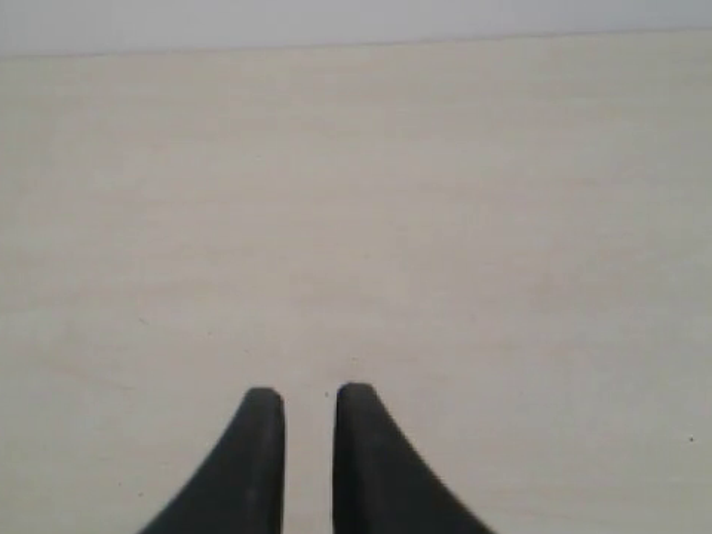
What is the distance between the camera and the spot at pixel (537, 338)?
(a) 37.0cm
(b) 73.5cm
(a)
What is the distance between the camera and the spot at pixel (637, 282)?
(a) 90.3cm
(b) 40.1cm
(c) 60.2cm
(b)
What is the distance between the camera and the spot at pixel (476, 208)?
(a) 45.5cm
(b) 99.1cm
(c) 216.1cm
(a)
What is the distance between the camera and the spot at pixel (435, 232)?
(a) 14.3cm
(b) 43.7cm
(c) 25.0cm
(b)
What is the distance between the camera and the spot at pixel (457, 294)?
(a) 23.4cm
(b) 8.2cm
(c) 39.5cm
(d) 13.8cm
(c)
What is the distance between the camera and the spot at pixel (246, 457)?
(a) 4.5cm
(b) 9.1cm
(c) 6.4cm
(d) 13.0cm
(b)
